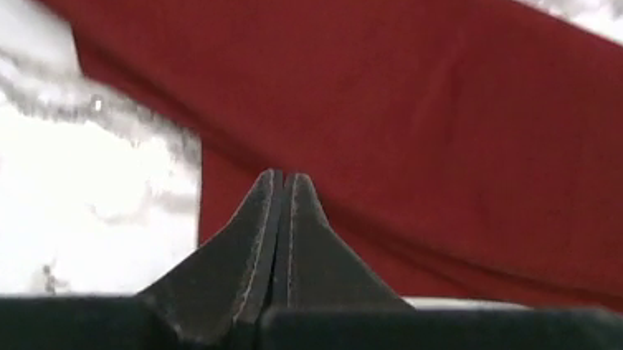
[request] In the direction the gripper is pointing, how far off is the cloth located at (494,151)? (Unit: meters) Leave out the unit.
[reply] 0.16
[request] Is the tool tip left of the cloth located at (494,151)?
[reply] yes
